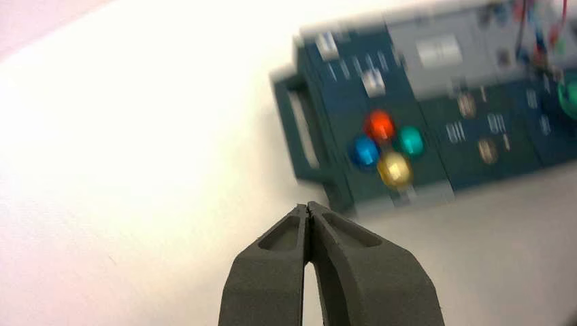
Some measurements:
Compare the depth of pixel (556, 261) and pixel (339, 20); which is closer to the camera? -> pixel (556, 261)
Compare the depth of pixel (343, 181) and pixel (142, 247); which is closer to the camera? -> pixel (343, 181)
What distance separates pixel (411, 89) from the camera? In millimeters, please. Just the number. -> 320
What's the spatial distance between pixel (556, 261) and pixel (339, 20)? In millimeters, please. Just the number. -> 432
